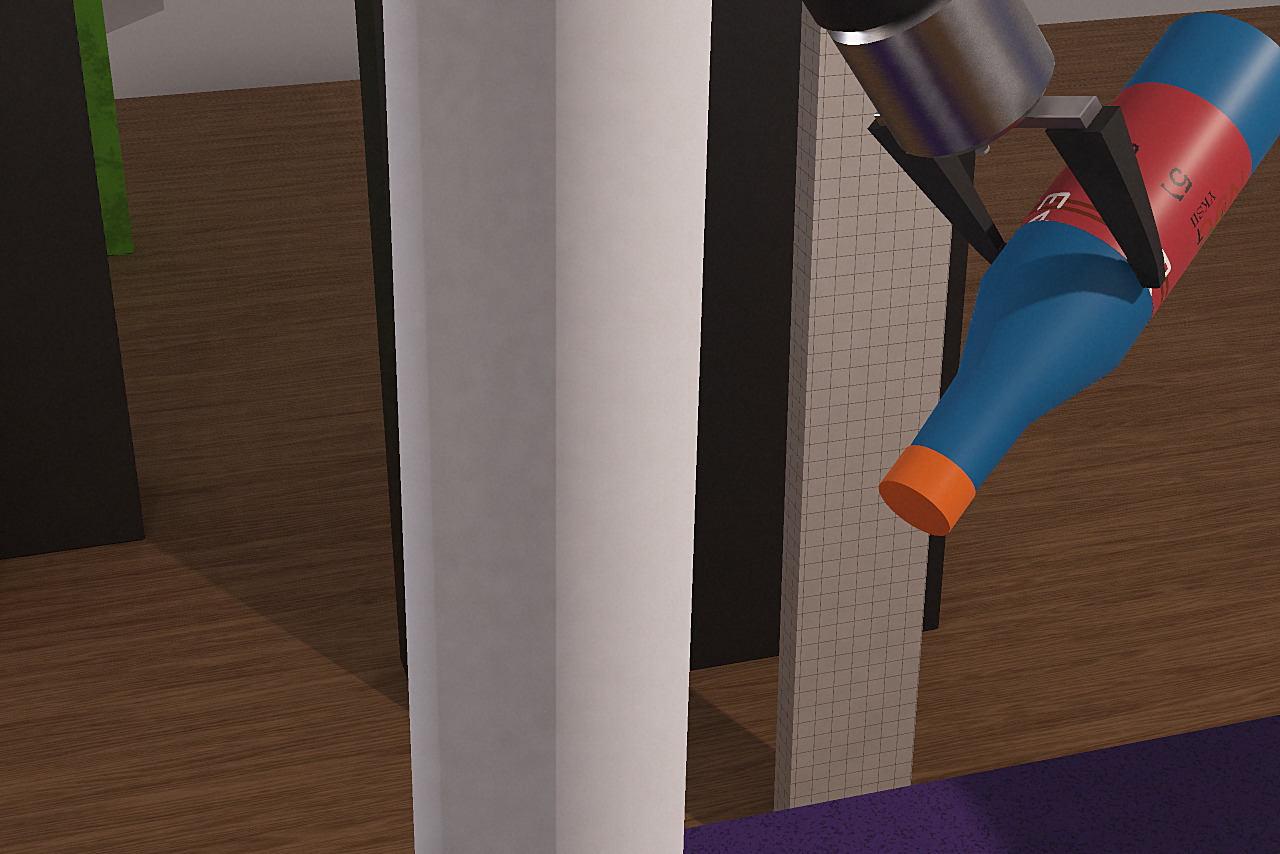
- Measure point (1104, 530) to point (989, 288), straight line. Use cm.
- They're about 214.2cm apart.
- Let me know whether the bottle at (1078, 269) is farther from the camera than 30cm.
- yes
- Where along the depth axis is point (989, 288), counting from the camera? Use cm.
- I'd say 69.3cm.
